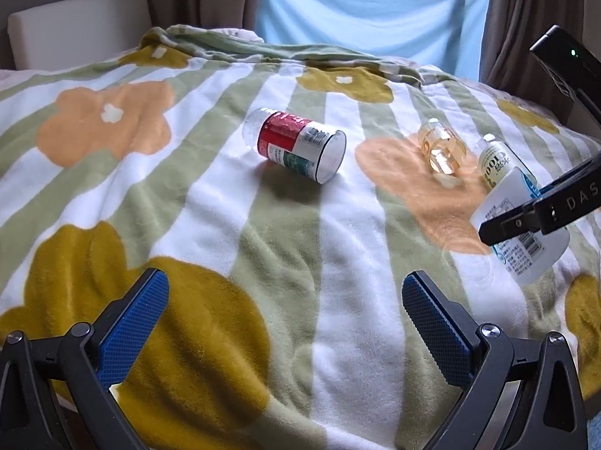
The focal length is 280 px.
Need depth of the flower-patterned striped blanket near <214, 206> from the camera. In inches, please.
11 inches
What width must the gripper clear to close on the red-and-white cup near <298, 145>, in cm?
6 centimeters
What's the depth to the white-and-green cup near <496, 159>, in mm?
304 millimeters
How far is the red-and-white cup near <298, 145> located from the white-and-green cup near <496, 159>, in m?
0.28 meters
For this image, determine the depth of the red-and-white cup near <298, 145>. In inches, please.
12 inches
